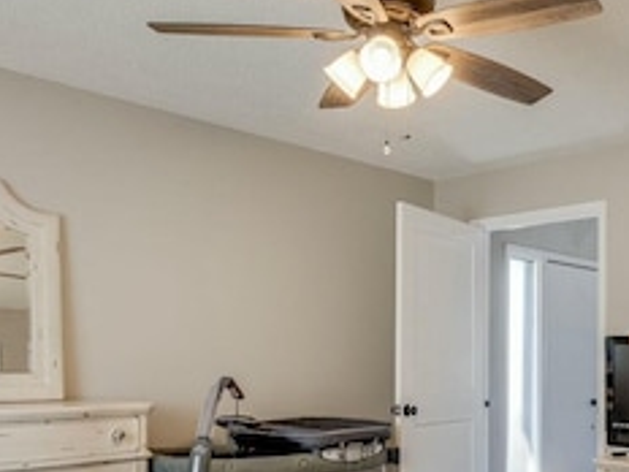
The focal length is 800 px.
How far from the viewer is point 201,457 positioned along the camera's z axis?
3451mm

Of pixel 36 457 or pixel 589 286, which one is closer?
pixel 36 457

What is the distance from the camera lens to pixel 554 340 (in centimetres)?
618

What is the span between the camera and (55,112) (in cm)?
398

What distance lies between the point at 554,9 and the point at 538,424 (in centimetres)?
443

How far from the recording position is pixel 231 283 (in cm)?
439

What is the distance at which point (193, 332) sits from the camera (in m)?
4.21

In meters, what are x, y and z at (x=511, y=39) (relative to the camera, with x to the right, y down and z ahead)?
(0.74, -0.73, 3.06)

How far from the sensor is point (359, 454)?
394 cm

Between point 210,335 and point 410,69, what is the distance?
7.30 ft

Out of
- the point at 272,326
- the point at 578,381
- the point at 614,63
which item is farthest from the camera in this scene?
the point at 578,381

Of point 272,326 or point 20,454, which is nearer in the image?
point 20,454

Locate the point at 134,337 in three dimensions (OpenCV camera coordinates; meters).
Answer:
(-0.80, 0.50, 4.03)

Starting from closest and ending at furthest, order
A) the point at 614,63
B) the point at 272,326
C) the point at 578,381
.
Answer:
the point at 614,63 → the point at 272,326 → the point at 578,381

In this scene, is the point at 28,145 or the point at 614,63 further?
the point at 28,145

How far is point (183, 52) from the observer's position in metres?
3.52

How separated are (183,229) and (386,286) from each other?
1.35 metres

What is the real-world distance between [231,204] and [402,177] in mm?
1258

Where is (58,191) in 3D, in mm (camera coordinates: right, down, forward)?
(-1060, -160, 3948)

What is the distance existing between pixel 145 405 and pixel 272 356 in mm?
1014

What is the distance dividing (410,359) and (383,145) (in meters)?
1.22

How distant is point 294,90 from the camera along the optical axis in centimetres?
386

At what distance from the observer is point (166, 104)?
165 inches
